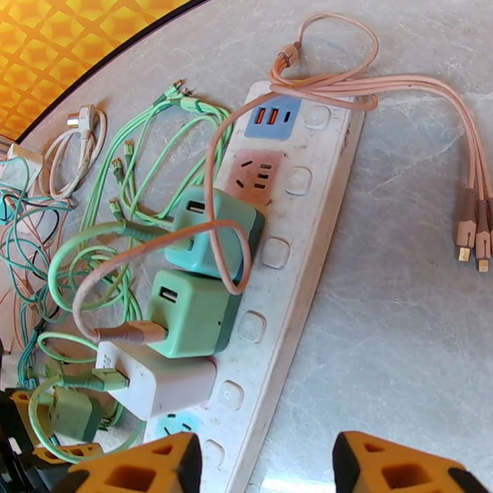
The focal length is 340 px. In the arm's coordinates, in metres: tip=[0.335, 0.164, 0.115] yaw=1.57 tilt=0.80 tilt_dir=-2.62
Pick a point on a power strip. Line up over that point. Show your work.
Power strip: pixel (290, 152)
Spot straight below the gripper: (356, 381)
Gap right in the image: about -0.024 m
Gap up in the image: about 0.131 m
Image right, in the arm's axes = (cos(yaw), sin(yaw)) = (cos(1.57), sin(1.57)) = (0.001, 1.000)
Image up, in the arm's axes = (-sin(yaw), cos(yaw)) = (-1.000, 0.001)
Move = gap right * image right + gap up * image up = -0.024 * (0.001, 1.000) + 0.131 * (-1.000, 0.001) = (-0.131, -0.024) m
New position = tip + move = (0.335, 0.164) + (-0.131, -0.024) = (0.204, 0.140) m
Distance to move = sqrt((-0.131)^2 + (-0.024)^2) = 0.133 m
Lined up before the move (within 0.02 m)? 0.133 >= 0.02, so no
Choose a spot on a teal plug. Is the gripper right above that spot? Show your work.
Teal plug: pixel (190, 305)
Spot straight below the gripper: (356, 381)
Gap right in the image: about -0.058 m
Gap up in the image: about 0.042 m
Image right, in the arm's axes = (cos(yaw), sin(yaw)) = (cos(1.57), sin(1.57)) = (0.001, 1.000)
Image up, in the arm's axes = (-sin(yaw), cos(yaw)) = (-1.000, 0.001)
Move = gap right * image right + gap up * image up = -0.058 * (0.001, 1.000) + 0.042 * (-1.000, 0.001) = (-0.042, -0.058) m
New position = tip + move = (0.335, 0.164) + (-0.042, -0.058) = (0.293, 0.106) m
Distance to move = sqrt((-0.042)^2 + (-0.058)^2) = 0.072 m
Lined up (within 0.02 m)? 0.072 >= 0.02, so no
